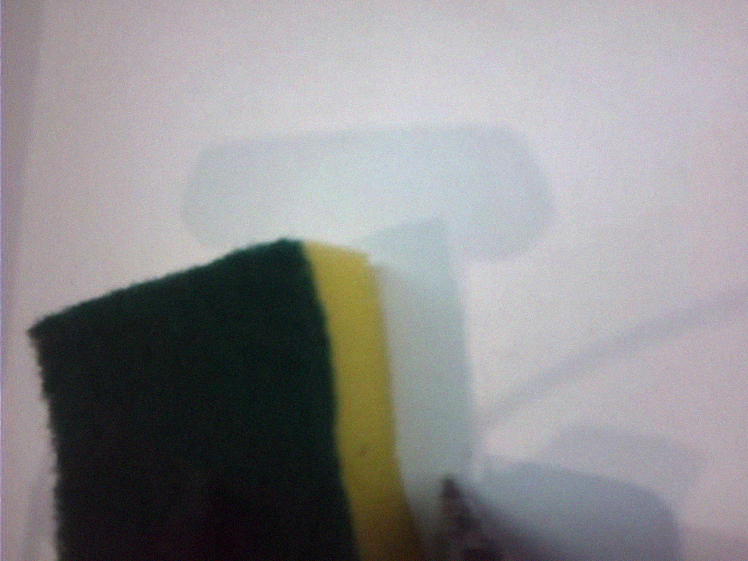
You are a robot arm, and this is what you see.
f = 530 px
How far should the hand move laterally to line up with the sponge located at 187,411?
I'd say 2.5 cm to the left.
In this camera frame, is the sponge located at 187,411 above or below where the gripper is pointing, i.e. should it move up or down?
Go up.
